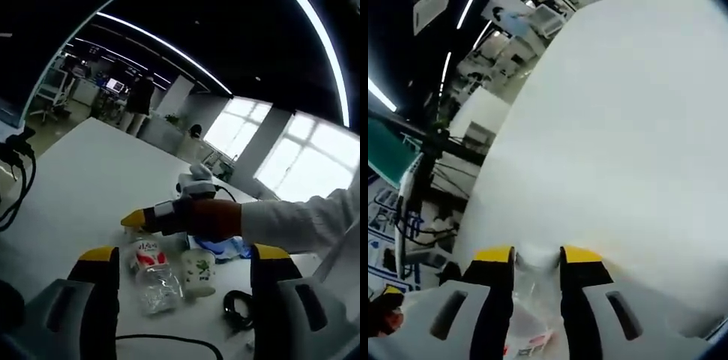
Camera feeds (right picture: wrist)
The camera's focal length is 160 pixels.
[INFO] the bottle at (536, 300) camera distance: 12.2 cm
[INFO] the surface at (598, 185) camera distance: 13.1 cm
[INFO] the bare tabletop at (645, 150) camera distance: 10.9 cm
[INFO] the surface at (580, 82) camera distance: 19.4 cm
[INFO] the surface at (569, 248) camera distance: 10.4 cm
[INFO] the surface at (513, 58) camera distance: 318.7 cm
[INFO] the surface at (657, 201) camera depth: 9.2 cm
